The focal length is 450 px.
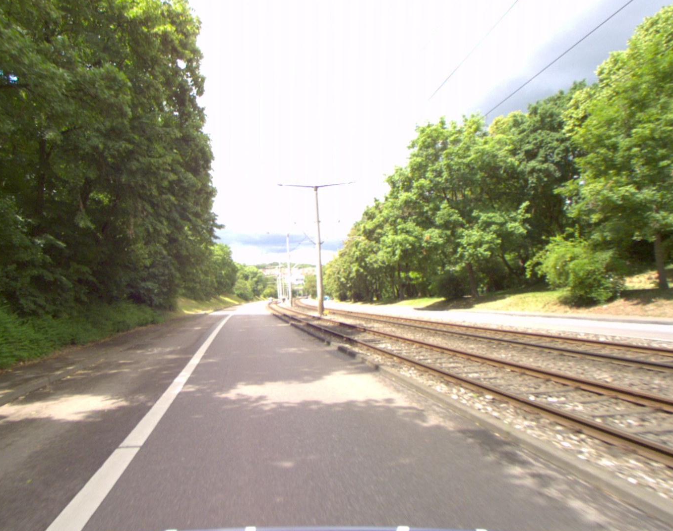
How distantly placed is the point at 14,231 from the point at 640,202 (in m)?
23.4

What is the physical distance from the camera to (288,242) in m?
64.9

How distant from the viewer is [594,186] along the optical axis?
22248 mm

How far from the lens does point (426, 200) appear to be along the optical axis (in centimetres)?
3716

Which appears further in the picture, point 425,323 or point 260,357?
point 425,323

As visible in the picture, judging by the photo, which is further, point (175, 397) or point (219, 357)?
point (219, 357)

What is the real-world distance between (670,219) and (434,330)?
10.8 metres

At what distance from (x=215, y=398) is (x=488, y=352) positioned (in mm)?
8025

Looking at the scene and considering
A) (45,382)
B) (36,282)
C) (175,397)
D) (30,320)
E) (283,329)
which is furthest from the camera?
(283,329)

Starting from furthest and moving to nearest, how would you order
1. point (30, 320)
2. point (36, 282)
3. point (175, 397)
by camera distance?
1. point (36, 282)
2. point (30, 320)
3. point (175, 397)

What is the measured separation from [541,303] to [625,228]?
22.3 feet

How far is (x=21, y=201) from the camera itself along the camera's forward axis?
40.7 ft

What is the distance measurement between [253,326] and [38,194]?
13892 millimetres

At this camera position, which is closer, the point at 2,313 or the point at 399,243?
the point at 2,313

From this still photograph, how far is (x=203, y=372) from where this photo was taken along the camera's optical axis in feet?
32.4

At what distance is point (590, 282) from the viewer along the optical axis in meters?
24.7

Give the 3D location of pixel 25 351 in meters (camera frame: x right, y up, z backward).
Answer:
(-8.20, -2.21, -10.39)

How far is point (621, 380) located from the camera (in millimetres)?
8701

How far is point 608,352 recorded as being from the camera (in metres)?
12.0

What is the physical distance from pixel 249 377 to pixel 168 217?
785 centimetres

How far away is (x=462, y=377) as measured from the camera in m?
9.26

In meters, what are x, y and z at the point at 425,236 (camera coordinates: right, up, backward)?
(5.85, 1.97, -34.39)

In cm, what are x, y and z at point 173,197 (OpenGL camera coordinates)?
(-679, 279, -1776)
